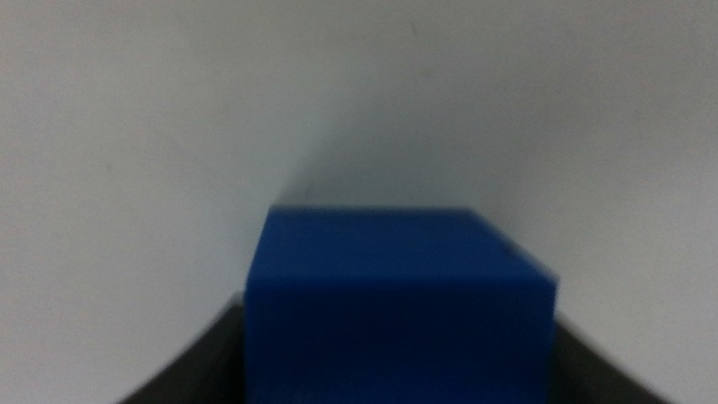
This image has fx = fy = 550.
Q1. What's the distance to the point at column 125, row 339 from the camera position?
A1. 14.0cm

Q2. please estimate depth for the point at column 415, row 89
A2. 13.9cm

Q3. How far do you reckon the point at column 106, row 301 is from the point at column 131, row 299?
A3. 0.6cm

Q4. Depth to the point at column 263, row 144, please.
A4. 13.7cm

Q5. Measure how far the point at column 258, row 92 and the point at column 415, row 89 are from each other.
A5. 3.9cm

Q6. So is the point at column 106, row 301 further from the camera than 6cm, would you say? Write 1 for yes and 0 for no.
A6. 1

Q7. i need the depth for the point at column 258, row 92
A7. 13.5cm

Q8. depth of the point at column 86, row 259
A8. 13.5cm

